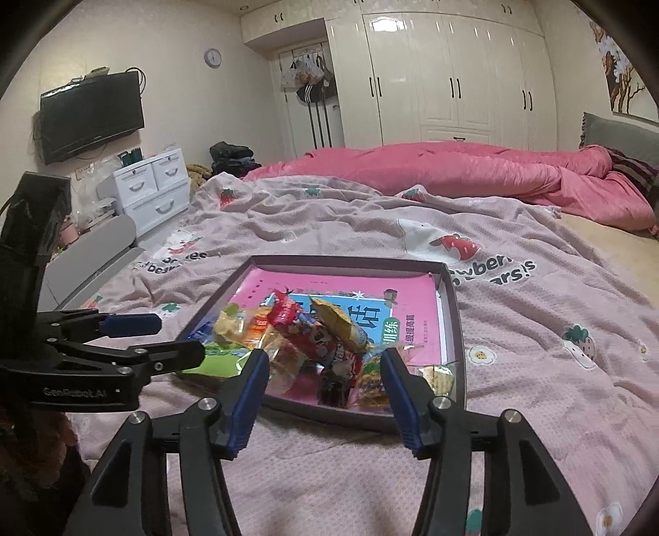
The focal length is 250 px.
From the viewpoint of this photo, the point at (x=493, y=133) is 1739 millimeters away.
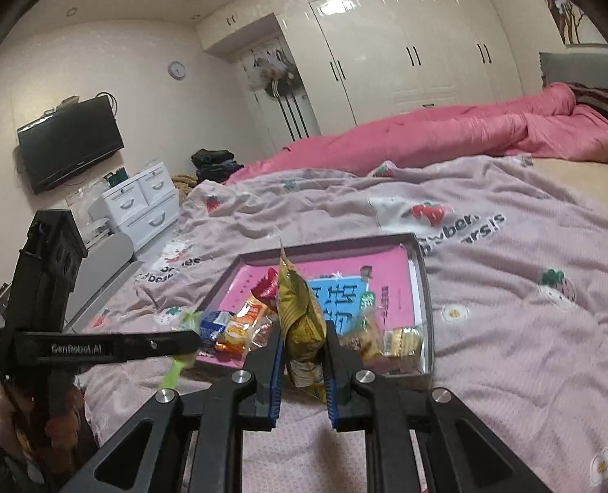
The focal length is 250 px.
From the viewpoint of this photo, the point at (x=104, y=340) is 99 millimeters away.
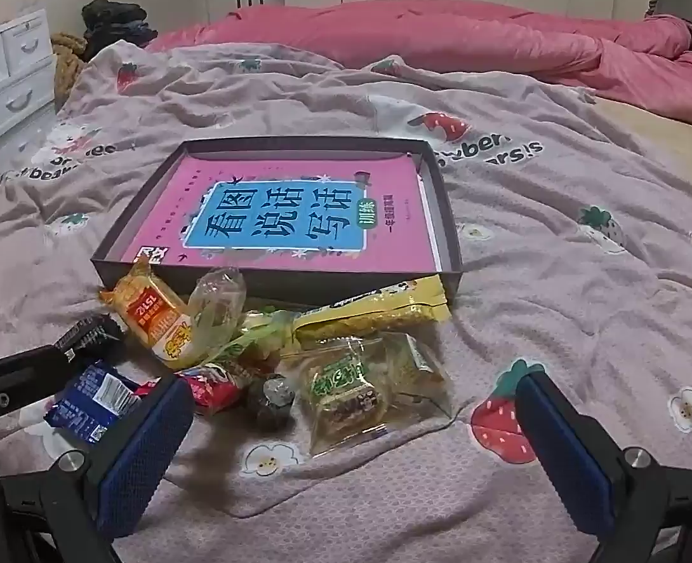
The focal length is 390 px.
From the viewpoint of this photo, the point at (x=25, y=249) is 333 millimeters away.
